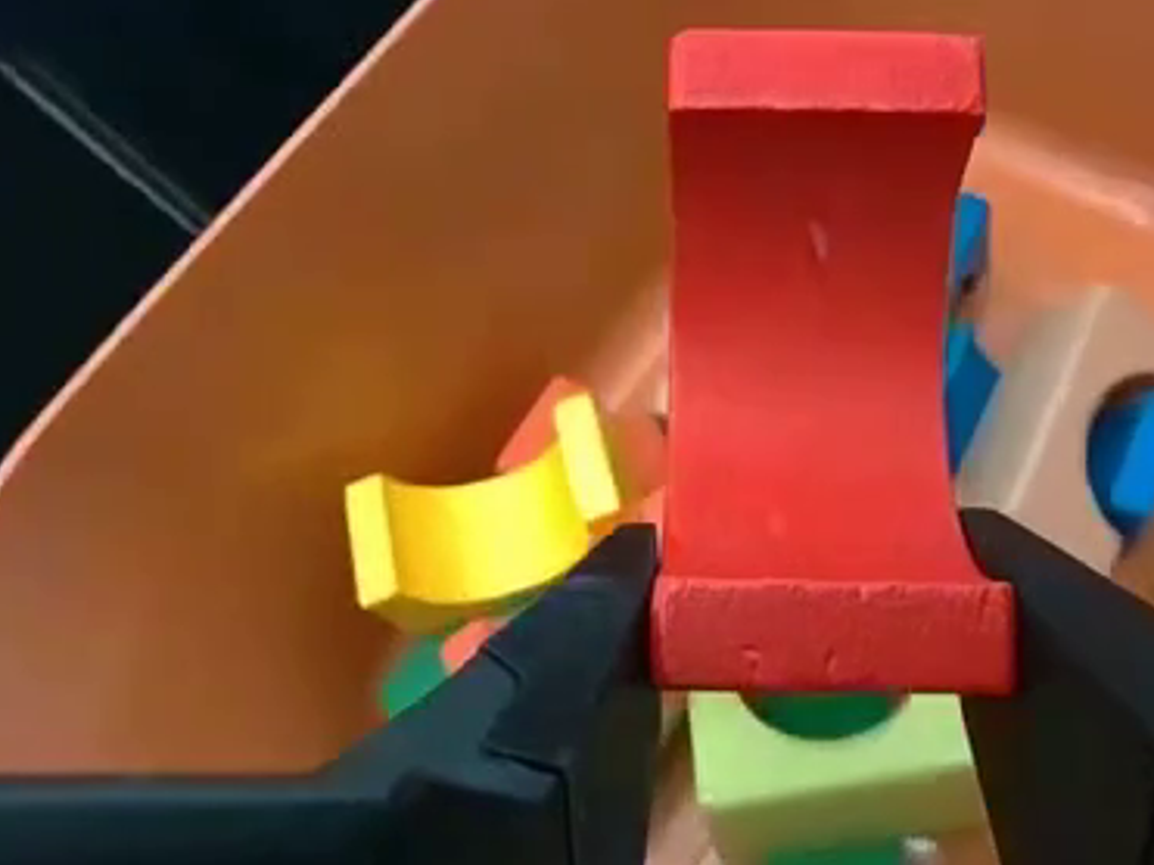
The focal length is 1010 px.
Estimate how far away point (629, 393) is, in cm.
28.4
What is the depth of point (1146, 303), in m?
0.262
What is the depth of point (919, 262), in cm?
9.7
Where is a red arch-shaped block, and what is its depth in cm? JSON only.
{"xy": [819, 334], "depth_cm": 9.7}
